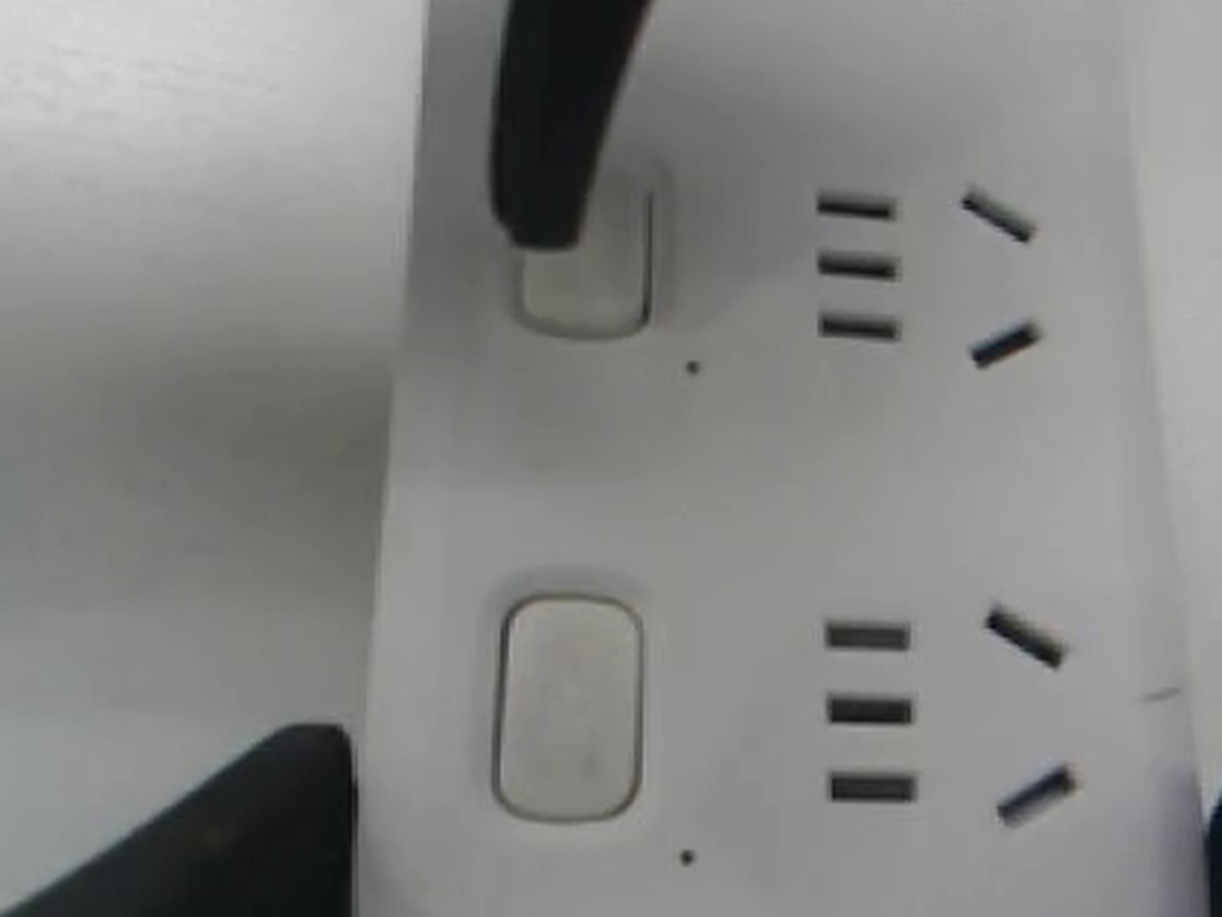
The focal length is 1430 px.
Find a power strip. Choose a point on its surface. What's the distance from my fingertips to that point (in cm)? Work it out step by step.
Where the fingertips would meet: at (800, 887), depth ≈ 12.0 cm
Power strip: at (885, 903), depth ≈ 11.7 cm
Forward = object depth − fingertip depth = 11.7 − 12.0 = -0.3 cm
Right of the fingertips ≈ 0.7 cm
Down from the fingertips ≈ 0.1 cm
Straight-line distance = √(forward² + right² + down²) = √((-0.3)² + 0.7² + 0.1²) = 0.8 cm
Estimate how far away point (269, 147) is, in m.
0.15
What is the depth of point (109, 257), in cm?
14.7
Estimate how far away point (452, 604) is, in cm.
11.8
